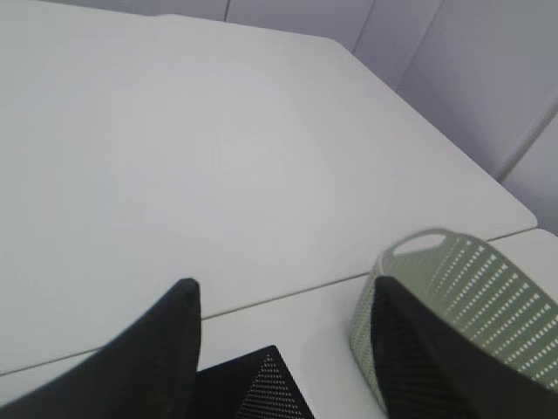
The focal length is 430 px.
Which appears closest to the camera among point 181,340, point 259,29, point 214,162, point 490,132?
point 181,340

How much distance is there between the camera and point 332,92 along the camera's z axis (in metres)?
0.765

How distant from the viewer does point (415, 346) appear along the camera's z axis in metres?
0.087

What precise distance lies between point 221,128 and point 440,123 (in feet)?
1.713

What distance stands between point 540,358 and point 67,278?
0.388m

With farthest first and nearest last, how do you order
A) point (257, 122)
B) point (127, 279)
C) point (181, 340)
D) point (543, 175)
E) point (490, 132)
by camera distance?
point (490, 132), point (543, 175), point (257, 122), point (127, 279), point (181, 340)

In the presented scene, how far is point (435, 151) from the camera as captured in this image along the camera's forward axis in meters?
0.726

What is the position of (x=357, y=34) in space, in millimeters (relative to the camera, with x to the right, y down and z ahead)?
(197, -410, 1101)

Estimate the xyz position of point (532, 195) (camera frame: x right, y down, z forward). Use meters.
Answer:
(0.414, 0.000, 0.710)

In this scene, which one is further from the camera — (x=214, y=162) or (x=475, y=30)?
(x=475, y=30)

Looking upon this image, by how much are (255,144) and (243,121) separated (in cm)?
5.1

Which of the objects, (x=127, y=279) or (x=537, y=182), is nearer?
(x=127, y=279)

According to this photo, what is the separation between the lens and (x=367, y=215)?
513 mm

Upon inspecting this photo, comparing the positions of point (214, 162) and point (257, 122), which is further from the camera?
point (257, 122)

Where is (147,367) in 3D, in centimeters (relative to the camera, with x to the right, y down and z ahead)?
(-2.4, 3.1, 7.8)

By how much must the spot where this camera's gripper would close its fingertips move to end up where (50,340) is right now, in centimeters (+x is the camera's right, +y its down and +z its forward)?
(-15.3, 6.3, 16.3)

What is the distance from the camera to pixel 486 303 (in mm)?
399

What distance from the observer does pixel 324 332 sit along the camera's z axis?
36.2 cm

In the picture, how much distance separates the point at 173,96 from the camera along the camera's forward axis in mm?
565

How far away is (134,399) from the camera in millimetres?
71

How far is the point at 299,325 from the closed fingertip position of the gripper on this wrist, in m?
0.250

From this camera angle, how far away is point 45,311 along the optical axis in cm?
29.6

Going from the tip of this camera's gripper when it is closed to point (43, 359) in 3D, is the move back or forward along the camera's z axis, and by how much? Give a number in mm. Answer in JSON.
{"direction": "forward", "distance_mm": 153}

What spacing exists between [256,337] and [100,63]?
16.68 inches

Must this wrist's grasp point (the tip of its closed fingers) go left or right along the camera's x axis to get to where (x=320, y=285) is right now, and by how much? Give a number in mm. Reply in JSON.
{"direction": "right", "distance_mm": 36}

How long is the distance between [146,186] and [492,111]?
63.8 centimetres

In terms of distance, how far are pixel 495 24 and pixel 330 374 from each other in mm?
713
